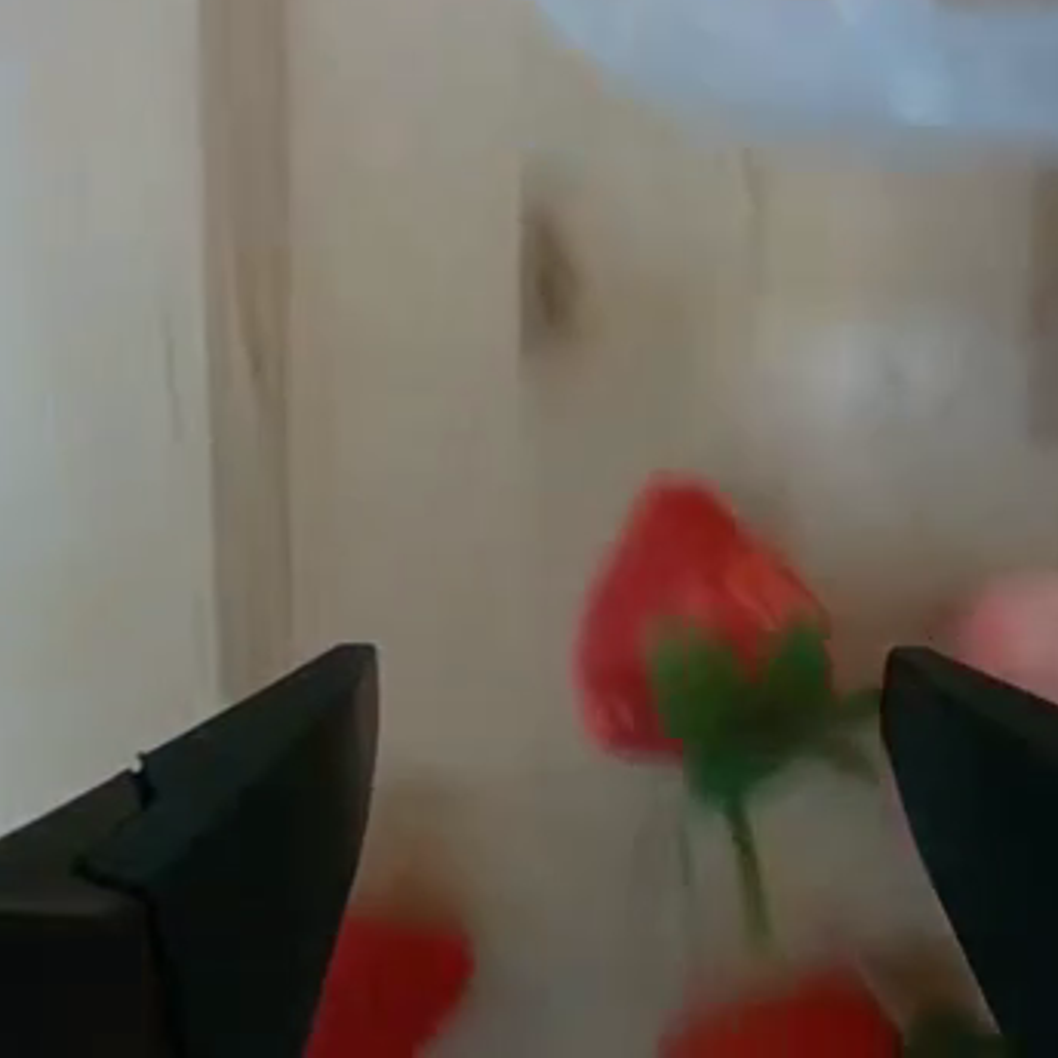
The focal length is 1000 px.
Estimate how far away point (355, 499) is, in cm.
14.1
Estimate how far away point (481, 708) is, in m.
0.142
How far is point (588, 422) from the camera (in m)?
0.135
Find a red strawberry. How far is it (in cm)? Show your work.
Position in the image: (696, 579)
Edge pixels: (578, 689), (758, 539)
Apparent size = √((758 - 578)² + (689 - 539)²) = 234 px
Physical size ≈ 3.2 cm
Depth = focal length × physical size / apparent size = 1000 × 3.2 / 234 = 13.7 cm
